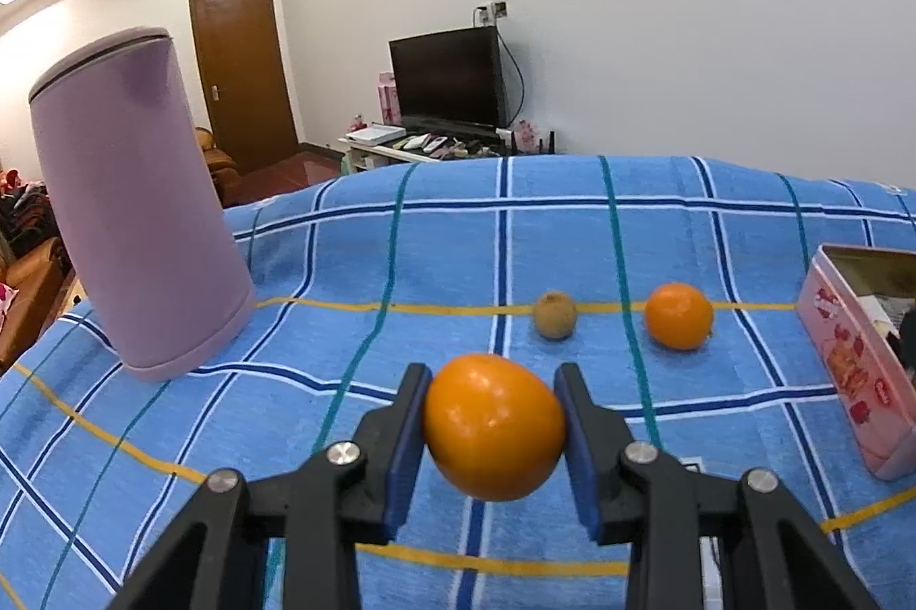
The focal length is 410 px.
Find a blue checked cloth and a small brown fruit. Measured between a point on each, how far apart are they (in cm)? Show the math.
Blue checked cloth: pixel (302, 283), depth ≈ 30.3 cm
Small brown fruit: pixel (555, 315), depth ≈ 23.1 cm
Gap in the image plane ≈ 18.6 cm
Depth gap = 30.3 - 23.1 = 7.2 cm
Straight-line distance = √(gap in the image plane² + depth gap²) = √(18.6² + 7.2²) = 19.9 cm
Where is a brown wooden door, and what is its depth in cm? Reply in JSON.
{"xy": [245, 74], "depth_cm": 319.8}
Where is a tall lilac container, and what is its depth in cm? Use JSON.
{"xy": [140, 209], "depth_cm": 18.4}
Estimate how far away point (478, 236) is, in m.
0.286
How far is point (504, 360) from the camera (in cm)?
10.8
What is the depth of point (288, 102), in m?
3.633
